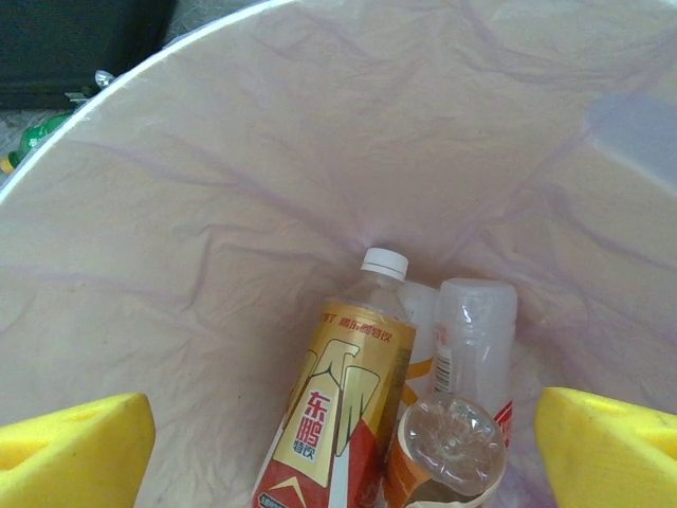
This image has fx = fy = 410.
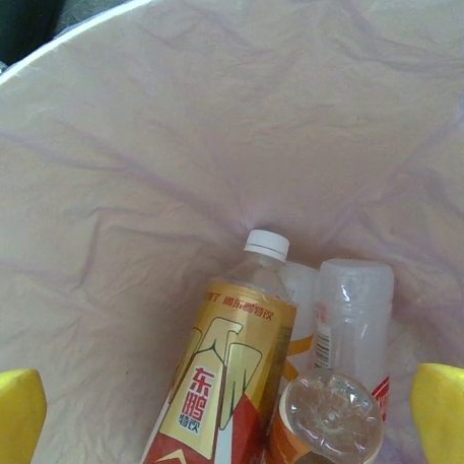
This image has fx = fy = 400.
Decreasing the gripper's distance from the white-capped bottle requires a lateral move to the right.
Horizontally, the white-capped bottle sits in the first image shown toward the right.
